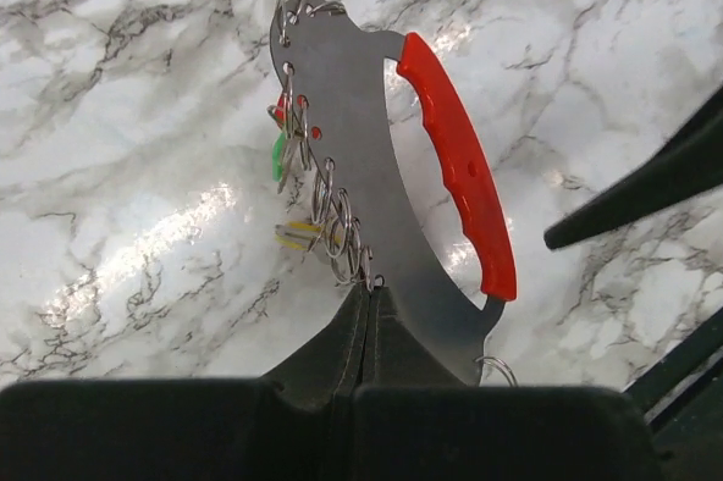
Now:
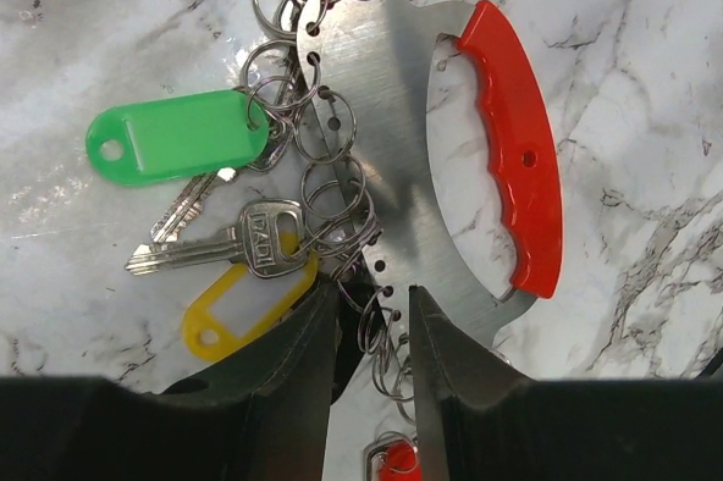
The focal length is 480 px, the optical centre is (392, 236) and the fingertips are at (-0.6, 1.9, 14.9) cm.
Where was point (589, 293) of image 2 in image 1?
[555, 259]
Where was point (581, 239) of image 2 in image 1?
[545, 216]
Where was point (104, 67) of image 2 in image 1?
[201, 97]
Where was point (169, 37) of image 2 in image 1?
[237, 77]
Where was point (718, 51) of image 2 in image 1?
[671, 63]
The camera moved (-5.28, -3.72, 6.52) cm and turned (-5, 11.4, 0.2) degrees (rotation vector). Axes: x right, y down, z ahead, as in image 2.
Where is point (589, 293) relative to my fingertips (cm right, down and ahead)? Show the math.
Match in image 1: (555, 259)
Lens distortion: small
With the camera's turn undone = (555, 259) rotated by (5, -11.4, -0.2) degrees = (454, 216)
Parallax in x = 454 - 589 = -135 px
Pixels from centre = 454 - 392 = 62 px
Depth = (focal length * move right - pixels from centre * move ahead) / parallax = (480 * (-5.28) - 62 * 6.52) / (-135) = (-2534.4 - 404.24) / (-135) = -2938.64 / (-135) = 21.8 cm
Right of the camera = (x - centre x) * depth / focal length = (589 - 392) * 21.8 / 480 = 8.9 cm
Down from the camera = (y - centre y) * depth / focal length = (293 - 236) * 21.8 / 480 = 2.6 cm
From the fingertips = (right, down, depth) - fingertips = (8.9, 2.6, 21.8) - (-0.6, 1.9, 14.9) = (9.5, 0.7, 6.9) cm
Is that point where the fingertips would close? no
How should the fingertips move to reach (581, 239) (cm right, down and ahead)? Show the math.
Match in image 1: (545, 216)
Lens distortion: small
With the camera's turn undone = (545, 216) rotated by (5, -11.4, -0.2) degrees = (445, 175)
Parallax in x = 445 - 581 = -136 px
Pixels from centre = 445 - 392 = 53 px
Depth = (focal length * move right - pixels from centre * move ahead) / parallax = (480 * (-5.28) - 53 * 6.52) / (-136) = (-2534.4 - 345.56) / (-136) = -2879.96 / (-136) = 21.2 cm
Right of the camera = (x - centre x) * depth / focal length = (581 - 392) * 21.2 / 480 = 8.3 cm
Down from the camera = (y - centre y) * depth / focal length = (239 - 236) * 21.2 / 480 = 0.1 cm
From the fingertips = (right, down, depth) - fingertips = (8.3, 0.1, 21.2) - (-0.6, 1.9, 14.9) = (8.9, -1.8, 6.3) cm
Is that point where the fingertips would close? no
